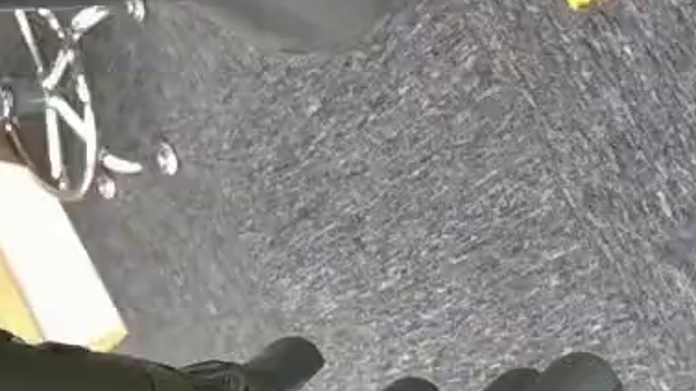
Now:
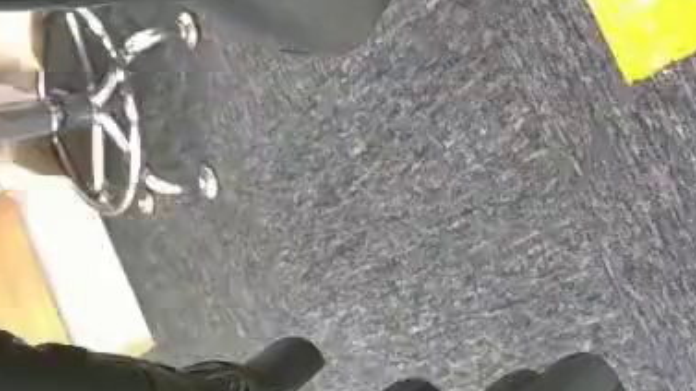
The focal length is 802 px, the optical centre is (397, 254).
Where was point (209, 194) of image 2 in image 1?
[169, 170]
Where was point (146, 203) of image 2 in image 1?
[108, 187]
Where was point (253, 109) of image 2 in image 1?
[206, 78]
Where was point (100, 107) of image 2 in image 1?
[52, 90]
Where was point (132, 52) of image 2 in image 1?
[78, 30]
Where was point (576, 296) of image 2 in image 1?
[540, 231]
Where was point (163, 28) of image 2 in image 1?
[109, 4]
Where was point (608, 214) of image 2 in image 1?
[564, 144]
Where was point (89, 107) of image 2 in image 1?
[40, 91]
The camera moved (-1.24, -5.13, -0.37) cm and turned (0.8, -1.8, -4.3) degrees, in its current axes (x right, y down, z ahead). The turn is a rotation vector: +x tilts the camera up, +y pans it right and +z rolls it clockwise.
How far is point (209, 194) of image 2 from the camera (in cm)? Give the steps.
In image 1: (169, 170)
Lens distortion: small
With the camera's turn undone = (169, 170) rotated by (-0.8, 1.8, 4.3) degrees = (203, 166)
Shift in y = 166 - 194 = -28 px
Pixels from centre = 166 - 254 = -88 px
Depth = (focal length × move down - pixels from centre × move ahead) / shift = (802 × (-5.13) - (-88) × (-0.37)) / (-28) = (-4114.26 - 32.56) / (-28) = -4146.82 / (-28) = 148.1 cm
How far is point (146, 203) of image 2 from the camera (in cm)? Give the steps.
In image 1: (108, 187)
Lens distortion: small
With the camera's turn undone = (108, 187) rotated by (-0.8, 1.8, 4.3) degrees = (142, 179)
Shift in y = 179 - 203 = -24 px
Pixels from centre = 179 - 254 = -75 px
Depth = (focal length × move down - pixels from centre × move ahead) / shift = (802 × (-5.13) - (-75) × (-0.37)) / (-24) = (-4114.26 - 27.75) / (-24) = -4142.01 / (-24) = 172.6 cm
